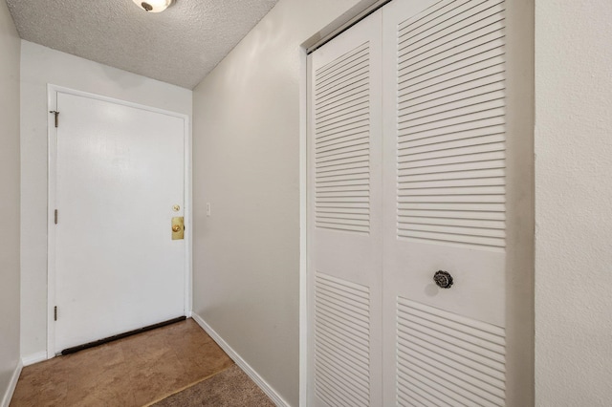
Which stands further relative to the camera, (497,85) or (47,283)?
(47,283)

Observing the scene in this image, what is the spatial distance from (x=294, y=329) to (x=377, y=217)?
2.65 ft

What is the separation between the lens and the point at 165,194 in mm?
2414

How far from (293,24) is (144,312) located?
8.73 ft

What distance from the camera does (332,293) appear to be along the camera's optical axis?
4.07 ft

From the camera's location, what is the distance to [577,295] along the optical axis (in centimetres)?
55

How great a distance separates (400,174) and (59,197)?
249 centimetres

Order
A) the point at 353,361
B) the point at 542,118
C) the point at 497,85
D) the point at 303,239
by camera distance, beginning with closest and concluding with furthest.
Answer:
the point at 542,118 → the point at 497,85 → the point at 353,361 → the point at 303,239

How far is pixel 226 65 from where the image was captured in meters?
2.01

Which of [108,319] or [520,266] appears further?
[108,319]

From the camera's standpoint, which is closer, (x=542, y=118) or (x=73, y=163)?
(x=542, y=118)

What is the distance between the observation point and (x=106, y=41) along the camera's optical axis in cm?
181

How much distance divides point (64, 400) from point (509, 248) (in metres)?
2.45

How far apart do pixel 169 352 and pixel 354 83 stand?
2.34 m

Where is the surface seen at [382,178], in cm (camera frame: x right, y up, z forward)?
(32, 10, 101)

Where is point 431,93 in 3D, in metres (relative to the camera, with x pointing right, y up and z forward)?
(0.45, 0.39, 0.87)

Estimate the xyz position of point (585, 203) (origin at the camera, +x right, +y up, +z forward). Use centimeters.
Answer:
(62, 0, 54)

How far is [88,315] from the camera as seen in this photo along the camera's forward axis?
2039 mm

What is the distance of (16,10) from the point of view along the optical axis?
1515mm

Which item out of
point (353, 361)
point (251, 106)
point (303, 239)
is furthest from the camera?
point (251, 106)

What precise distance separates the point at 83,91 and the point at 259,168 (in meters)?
1.73

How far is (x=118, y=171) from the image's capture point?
7.11 ft

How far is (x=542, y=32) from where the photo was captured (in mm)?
592
